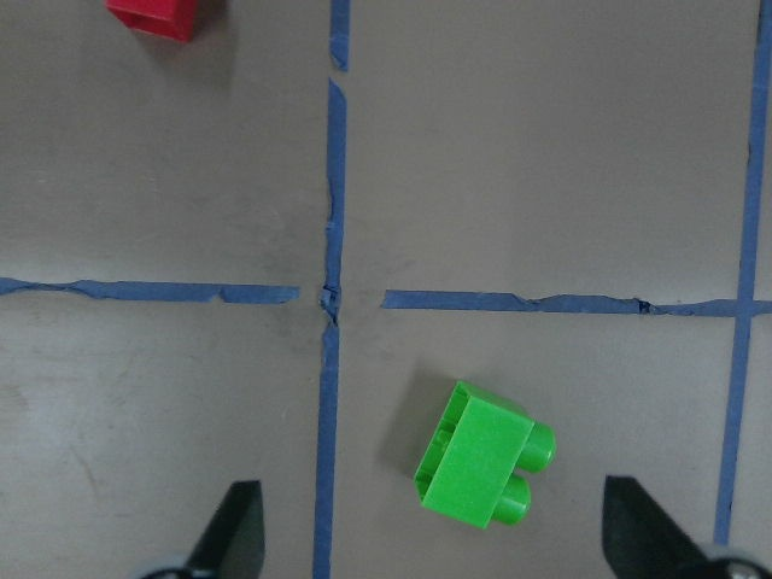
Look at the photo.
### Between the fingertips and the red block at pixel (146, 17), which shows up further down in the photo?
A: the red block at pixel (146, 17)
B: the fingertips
B: the fingertips

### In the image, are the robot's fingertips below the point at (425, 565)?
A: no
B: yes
A: no

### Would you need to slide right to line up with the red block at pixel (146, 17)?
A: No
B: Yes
A: No

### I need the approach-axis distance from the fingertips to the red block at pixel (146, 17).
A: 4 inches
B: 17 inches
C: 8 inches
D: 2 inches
A: 4 inches

